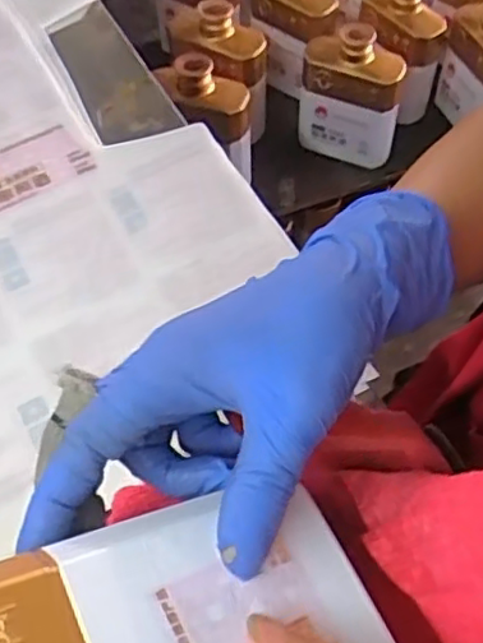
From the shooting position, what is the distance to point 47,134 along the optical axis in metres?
0.490

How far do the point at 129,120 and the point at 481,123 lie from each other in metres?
0.222

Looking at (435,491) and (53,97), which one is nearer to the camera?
(435,491)

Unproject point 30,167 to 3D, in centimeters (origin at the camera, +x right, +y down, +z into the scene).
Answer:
(-12.8, -9.4, 47.5)

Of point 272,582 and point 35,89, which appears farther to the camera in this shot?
point 35,89

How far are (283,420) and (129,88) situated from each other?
1.090ft

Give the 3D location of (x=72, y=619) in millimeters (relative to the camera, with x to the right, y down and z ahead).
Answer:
(-45, 79, 211)

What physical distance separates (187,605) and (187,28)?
2.548 feet

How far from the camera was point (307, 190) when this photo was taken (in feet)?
2.952

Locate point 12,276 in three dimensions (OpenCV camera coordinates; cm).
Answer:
(-12.6, -2.5, 43.4)

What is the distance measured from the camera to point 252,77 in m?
0.851

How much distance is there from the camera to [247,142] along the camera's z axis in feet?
2.782

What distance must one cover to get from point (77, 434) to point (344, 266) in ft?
0.345

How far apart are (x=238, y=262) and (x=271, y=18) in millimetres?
605

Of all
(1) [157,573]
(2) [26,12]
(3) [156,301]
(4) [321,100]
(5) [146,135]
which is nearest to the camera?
(1) [157,573]

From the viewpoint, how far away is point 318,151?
0.926 m

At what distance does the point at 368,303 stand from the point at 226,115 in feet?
1.835

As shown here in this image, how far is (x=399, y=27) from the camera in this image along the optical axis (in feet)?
2.894

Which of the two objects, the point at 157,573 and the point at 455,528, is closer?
the point at 157,573

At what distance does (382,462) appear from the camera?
0.316m

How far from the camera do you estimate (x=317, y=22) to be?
2.948ft

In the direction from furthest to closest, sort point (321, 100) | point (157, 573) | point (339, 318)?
point (321, 100), point (339, 318), point (157, 573)

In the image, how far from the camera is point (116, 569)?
22.5 cm
